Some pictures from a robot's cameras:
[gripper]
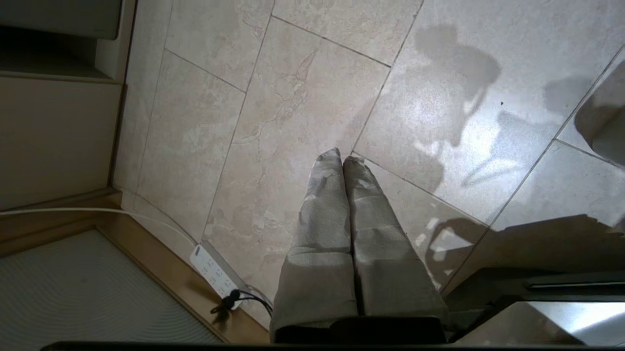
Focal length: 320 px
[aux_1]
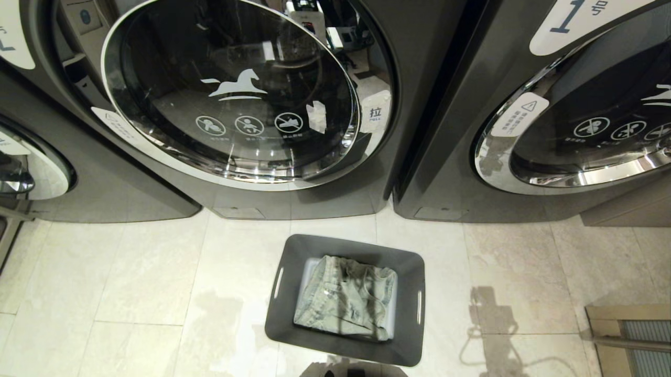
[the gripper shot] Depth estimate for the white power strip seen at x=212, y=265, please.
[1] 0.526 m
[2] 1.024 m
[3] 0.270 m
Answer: [2]
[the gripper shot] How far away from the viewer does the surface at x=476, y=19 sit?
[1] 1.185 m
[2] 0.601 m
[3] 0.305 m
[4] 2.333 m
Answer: [2]
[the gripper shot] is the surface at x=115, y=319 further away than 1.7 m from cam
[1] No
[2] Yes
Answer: [1]
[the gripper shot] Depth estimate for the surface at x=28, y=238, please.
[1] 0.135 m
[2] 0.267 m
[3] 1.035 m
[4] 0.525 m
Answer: [3]
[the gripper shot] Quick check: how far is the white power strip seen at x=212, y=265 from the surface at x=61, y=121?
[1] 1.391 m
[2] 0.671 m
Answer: [2]
